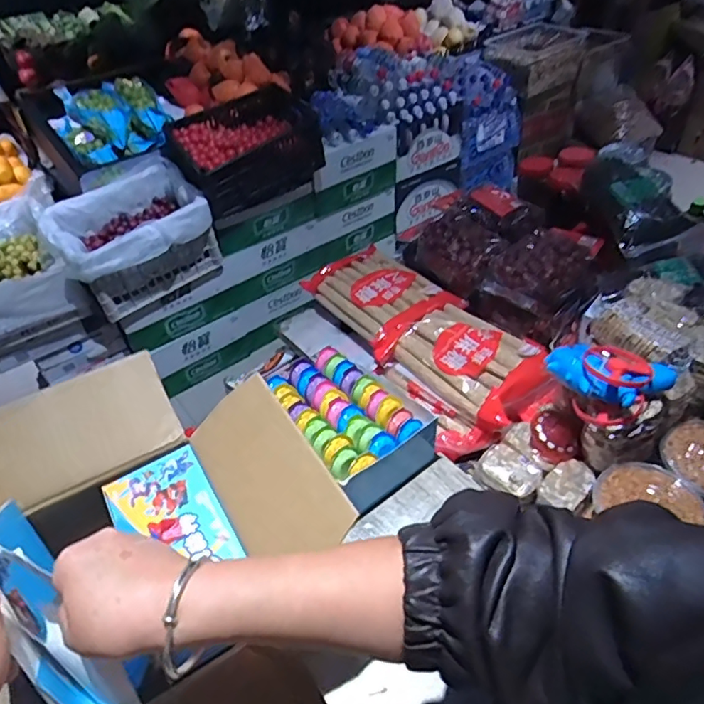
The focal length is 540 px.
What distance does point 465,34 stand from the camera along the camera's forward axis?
254.2 centimetres

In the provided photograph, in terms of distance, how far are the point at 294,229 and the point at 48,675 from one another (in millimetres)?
1753

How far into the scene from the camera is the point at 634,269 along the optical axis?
890 millimetres

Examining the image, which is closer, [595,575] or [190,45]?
[595,575]

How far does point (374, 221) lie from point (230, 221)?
0.715 meters

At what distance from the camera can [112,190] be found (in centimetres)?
173.8

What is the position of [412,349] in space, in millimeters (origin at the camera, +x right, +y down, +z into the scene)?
(93, -4, 840)

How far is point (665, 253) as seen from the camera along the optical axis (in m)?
0.896

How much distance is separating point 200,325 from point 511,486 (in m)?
1.501

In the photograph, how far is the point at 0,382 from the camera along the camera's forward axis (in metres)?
2.494

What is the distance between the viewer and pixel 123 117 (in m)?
1.702

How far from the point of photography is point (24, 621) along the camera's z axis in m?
0.431

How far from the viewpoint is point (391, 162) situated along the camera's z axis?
7.276 ft

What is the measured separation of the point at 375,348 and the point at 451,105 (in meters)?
1.849

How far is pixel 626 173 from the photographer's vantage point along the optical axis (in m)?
0.959

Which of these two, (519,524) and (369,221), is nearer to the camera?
(519,524)

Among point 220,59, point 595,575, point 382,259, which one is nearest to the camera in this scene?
point 595,575

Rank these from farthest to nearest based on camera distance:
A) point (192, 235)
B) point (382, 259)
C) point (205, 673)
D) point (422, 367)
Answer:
point (192, 235) > point (382, 259) > point (422, 367) > point (205, 673)

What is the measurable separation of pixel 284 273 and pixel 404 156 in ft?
2.393

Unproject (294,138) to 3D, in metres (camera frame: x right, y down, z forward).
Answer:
(-0.190, -0.702, 1.782)

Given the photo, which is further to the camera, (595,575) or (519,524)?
(519,524)

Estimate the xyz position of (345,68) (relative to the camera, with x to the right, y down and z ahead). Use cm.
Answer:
(-2.6, -107.2, 205.2)

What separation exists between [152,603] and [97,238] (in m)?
1.674
